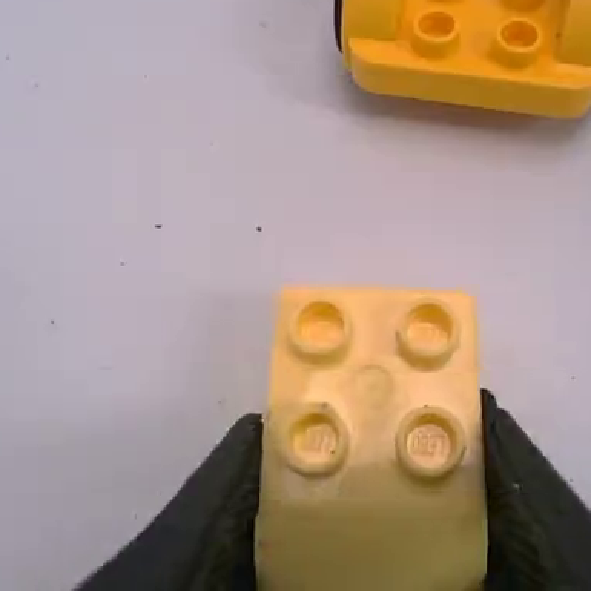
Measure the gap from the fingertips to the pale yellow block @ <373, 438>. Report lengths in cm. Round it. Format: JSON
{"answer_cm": 1}

